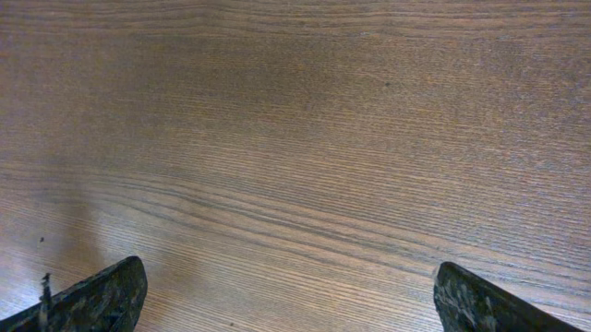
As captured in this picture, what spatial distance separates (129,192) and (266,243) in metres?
0.139

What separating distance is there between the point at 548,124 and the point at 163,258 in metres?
0.306

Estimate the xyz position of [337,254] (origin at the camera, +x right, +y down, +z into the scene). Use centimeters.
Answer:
(3.3, 6.6, 22.2)

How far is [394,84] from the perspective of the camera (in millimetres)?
219

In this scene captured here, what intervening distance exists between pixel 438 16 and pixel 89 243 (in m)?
0.356

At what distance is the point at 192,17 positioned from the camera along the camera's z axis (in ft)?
0.881

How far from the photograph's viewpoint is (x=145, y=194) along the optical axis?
269 mm

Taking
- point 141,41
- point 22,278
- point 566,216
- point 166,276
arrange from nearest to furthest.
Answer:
1. point 566,216
2. point 166,276
3. point 141,41
4. point 22,278

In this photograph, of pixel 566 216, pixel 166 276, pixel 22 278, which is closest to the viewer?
pixel 566 216

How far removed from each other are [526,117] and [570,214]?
0.066 metres

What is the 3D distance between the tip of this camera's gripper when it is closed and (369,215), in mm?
135

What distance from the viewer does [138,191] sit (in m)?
0.272

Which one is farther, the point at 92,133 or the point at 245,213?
the point at 92,133

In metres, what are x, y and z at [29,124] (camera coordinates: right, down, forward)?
(-0.278, -0.042, 0.313)

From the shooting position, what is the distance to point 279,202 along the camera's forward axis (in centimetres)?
23.6

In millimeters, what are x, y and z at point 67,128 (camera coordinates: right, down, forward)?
(-226, -37, 299)

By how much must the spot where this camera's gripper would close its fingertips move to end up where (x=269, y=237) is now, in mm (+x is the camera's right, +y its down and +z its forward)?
(-18, 22, 142)

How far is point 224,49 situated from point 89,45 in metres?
0.153

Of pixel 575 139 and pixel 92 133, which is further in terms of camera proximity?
pixel 92 133

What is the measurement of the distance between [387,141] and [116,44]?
27.0 cm

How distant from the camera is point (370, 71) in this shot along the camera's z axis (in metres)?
0.224

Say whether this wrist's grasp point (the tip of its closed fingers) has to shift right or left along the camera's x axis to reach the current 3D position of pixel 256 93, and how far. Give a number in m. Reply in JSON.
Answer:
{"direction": "left", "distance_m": 0.030}

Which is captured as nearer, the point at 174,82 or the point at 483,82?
the point at 483,82

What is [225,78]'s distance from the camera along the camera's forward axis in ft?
0.838

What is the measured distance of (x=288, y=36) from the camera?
0.797 ft

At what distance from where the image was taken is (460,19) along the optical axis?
0.210 metres

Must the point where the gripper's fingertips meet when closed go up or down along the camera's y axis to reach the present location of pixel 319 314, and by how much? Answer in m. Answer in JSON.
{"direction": "down", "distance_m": 0.077}
